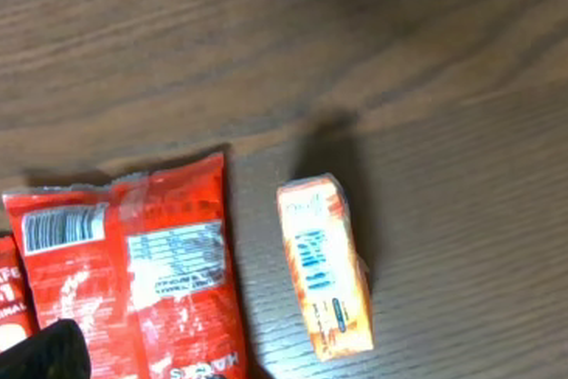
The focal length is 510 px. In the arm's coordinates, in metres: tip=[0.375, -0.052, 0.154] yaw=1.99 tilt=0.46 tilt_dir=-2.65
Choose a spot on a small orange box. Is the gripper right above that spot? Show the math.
Small orange box: at (320, 249)
Going straight down, the gripper lands at: (338, 263)
Gap right in the image ≈ -0.007 m
Gap up in the image ≈ 0.005 m
Image right, in the arm's axes = (cos(yaw), sin(yaw)) = (cos(1.99), sin(1.99)) = (-0.407, 0.913)
Image up, in the arm's axes = (-sin(yaw), cos(yaw)) = (-0.913, -0.407)
Move = gap right × image right + gap up × image up = -0.007 × (-0.407, 0.913) + 0.005 × (-0.913, -0.407) = (-0.002, -0.008) m
Target = tip + move = (0.375, -0.052) + (-0.002, -0.008) = (0.373, -0.060) m
Length of the move = √((-0.002)² + (-0.008)²) = 0.008 m
Lined up (within 0.02 m)? 0.008 < 0.02, so yes
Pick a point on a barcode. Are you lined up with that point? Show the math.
Barcode: at (58, 227)
Going straight down, the gripper lands at: (338, 263)
Gap right in the image ≈ -0.134 m
Gap up in the image ≈ 0.012 m
Image right, in the arm's axes = (cos(yaw), sin(yaw)) = (cos(1.99), sin(1.99)) = (-0.407, 0.913)
Image up, in the arm's axes = (-sin(yaw), cos(yaw)) = (-0.913, -0.407)
Move = gap right × image right + gap up × image up = -0.134 × (-0.407, 0.913) + 0.012 × (-0.913, -0.407) = (0.044, -0.127) m
Target = tip + move = (0.375, -0.052) + (0.044, -0.127) = (0.419, -0.179) m
Length of the move = √(0.044² + (-0.127)²) = 0.134 m
Lined up (within 0.02 m)? 0.134 ≥ 0.02, so no
